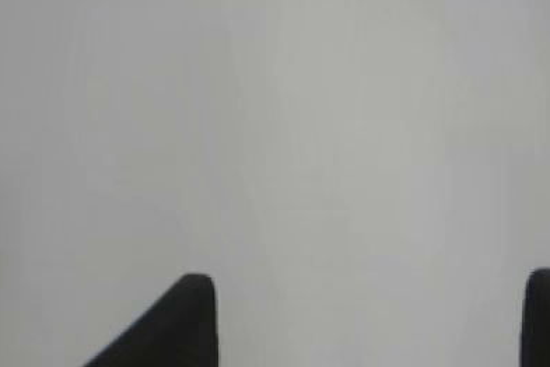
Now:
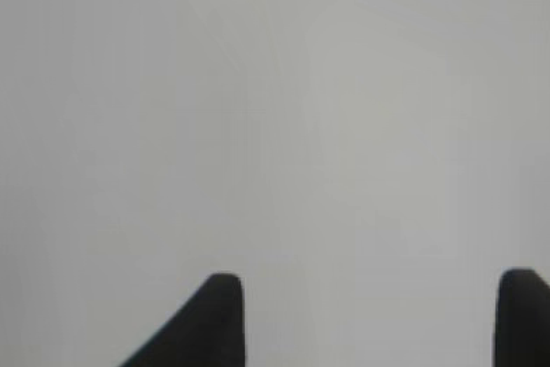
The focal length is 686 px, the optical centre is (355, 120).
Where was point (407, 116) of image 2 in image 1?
[386, 92]
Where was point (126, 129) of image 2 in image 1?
[97, 118]
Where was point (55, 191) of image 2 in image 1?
[27, 186]
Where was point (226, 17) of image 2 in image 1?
out of view
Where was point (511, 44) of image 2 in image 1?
[486, 13]
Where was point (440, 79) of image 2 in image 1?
[416, 52]
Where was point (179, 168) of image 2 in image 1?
[156, 156]
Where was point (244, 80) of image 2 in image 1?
[216, 61]
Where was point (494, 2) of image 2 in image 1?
out of view
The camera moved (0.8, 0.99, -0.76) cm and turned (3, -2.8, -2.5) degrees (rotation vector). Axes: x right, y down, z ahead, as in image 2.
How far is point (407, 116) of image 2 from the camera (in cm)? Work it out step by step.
Same point in image 1: (386, 92)
Lens distortion: small
With the camera's turn undone = (386, 92) rotated by (-3, 2.8, 2.5) degrees = (420, 130)
Disparity in y = 130 - 116 = 14 px
Pixels from centre = 130 - 120 = 10 px
Depth = (focal length · move down - pixels from centre · move ahead) / disparity = (686 · 0.99 - 10 · (-0.76)) / 14 = (679.14 - (-7.6)) / 14 = 686.74 / 14 = 49.1 cm
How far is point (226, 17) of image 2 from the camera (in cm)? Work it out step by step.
Same point in image 1: out of view, so can't triangulate
Estimated depth ≈ 55.9 cm
